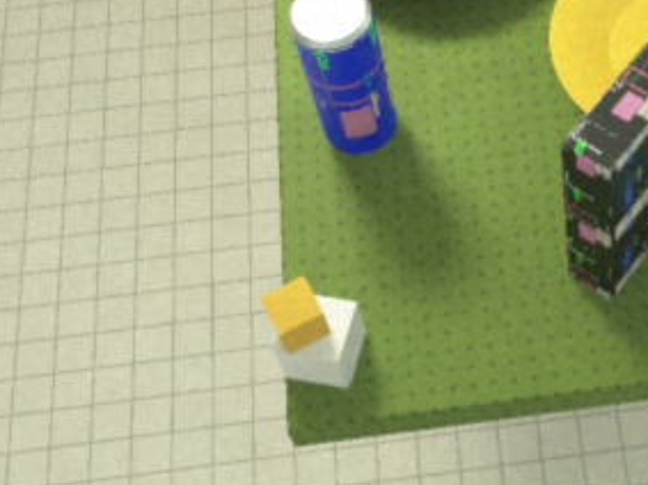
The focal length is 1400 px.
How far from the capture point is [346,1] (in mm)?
899

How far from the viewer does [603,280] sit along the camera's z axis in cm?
89.3

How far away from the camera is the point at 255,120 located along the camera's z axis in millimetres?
2012

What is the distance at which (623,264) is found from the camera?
2.924ft
